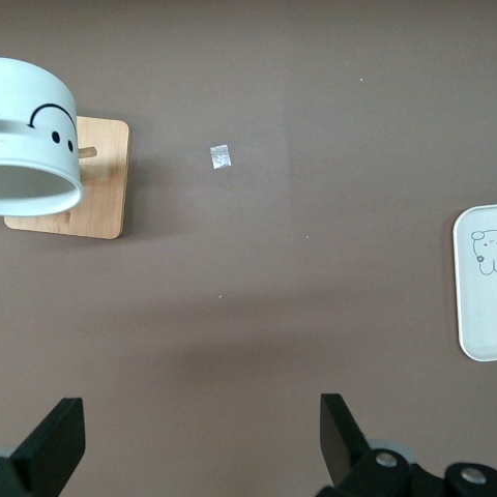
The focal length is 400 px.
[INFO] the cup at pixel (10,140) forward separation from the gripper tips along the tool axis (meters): 0.111
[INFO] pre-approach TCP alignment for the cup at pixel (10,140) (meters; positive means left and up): +0.135, +0.128
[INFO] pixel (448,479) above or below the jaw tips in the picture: below
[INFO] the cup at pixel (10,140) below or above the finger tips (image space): above
